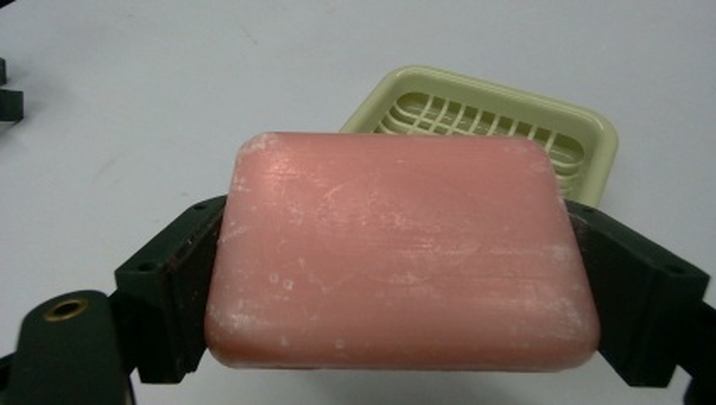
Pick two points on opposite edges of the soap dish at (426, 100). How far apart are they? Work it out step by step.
Physical span ~ 12.0 cm
Edge pixels: (371, 93), (609, 163)
Span in pixels = sqrt((609 - 371)**2 + (163 - 93)**2) = 248 px
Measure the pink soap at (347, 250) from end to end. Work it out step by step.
Physical span ~ 7.2 cm
Edge pixels: (219, 249), (579, 253)
Span in pixels = sqrt((579 - 219)**2 + (253 - 249)**2) = 360 px
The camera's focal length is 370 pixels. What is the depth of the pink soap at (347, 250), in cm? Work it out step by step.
Distance = focal length * physical span / span in pixels = 370 * 7.2 / 360 = 7.4 cm
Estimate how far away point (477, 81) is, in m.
0.198
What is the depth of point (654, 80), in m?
0.226
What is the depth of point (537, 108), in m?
0.185
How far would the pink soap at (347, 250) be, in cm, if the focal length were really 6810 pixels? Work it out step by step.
Distance = focal length * physical span / span in pixels = 6810 * 7.2 / 360 = 136.2 cm
